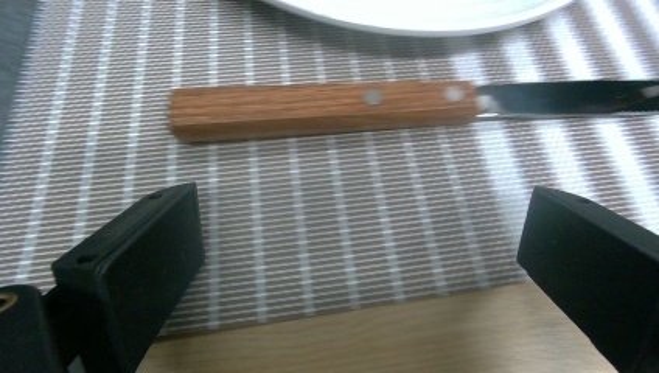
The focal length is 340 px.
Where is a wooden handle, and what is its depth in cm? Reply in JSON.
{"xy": [255, 112], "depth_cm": 10.2}
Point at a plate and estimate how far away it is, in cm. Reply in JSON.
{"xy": [394, 17], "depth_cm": 11.8}
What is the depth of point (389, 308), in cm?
9.4
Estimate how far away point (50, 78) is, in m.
0.116
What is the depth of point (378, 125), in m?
0.111
